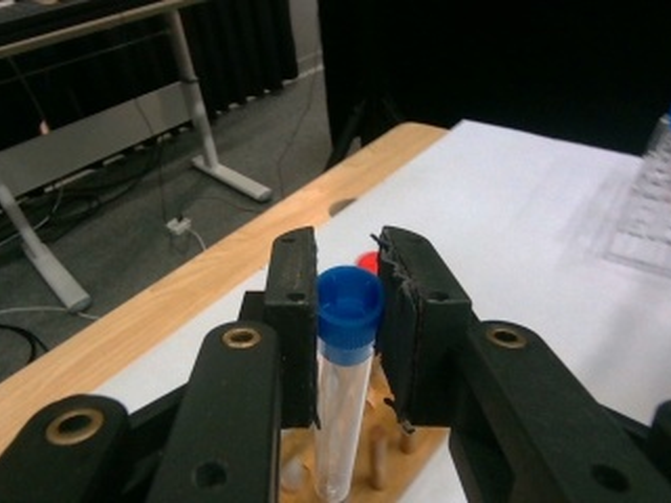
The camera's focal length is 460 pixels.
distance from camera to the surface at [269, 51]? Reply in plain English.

Along the camera's viewing axis, the surface at [269, 51] is 8.0 feet out.

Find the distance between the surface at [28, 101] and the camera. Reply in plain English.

In camera coordinates, the surface at [28, 101] has a depth of 5.1 feet.

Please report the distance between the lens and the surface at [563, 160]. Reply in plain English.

The camera sees the surface at [563, 160] at a depth of 1.9 feet.

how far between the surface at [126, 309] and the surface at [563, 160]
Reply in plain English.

Measured in 3D, the distance from the surface at [126, 309] to the surface at [563, 160] is 1.7 feet.

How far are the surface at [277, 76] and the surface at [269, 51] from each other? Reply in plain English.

The Euclidean distance from the surface at [277, 76] to the surface at [269, 51] measures 0.5 feet.

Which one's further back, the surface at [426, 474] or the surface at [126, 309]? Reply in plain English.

Between the surface at [126, 309] and the surface at [426, 474], the one that lies farther from the camera is the surface at [126, 309].

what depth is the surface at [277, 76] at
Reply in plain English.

From where the picture was taken, the surface at [277, 76] is about 8.4 feet away.

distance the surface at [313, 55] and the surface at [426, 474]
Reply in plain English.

Going straight from the surface at [313, 55] to the surface at [426, 474] covers 9.3 feet.

